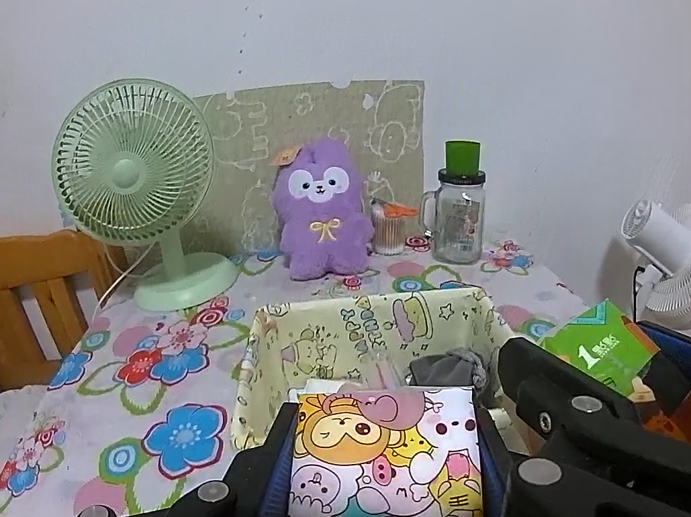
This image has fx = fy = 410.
Q1. If you nudge a selection box from the purple plush to the green fan @ (135, 188) on this image using arrow keys, do you press right or left?
A1. left

Q2. If a cursor that belongs on the yellow cartoon-print tissue pack sat on the green fan @ (135, 188) instead, which way would it be off, left or right?
A2. left

Q3. If you pan a magnifier downward starting at the photo's top edge, which of the yellow cartoon-print tissue pack or the purple plush does it pass over first?
A3. the purple plush

Q4. In the camera image, which way does the gripper travel when it goes straight from the white fan @ (687, 262) over to the purple plush: right or left?
A4. left

Q5. From the viewpoint of someone standing in front of the camera but facing toward the lens, on which side, right or left, does the yellow cartoon-print tissue pack sit relative to the white fan @ (687, 262)?
A5. right

Q6. If the camera may only move in a straight line, which of the white fan @ (687, 262) or the green fan @ (135, 188) is the shorter trip to bump?
A6. the green fan

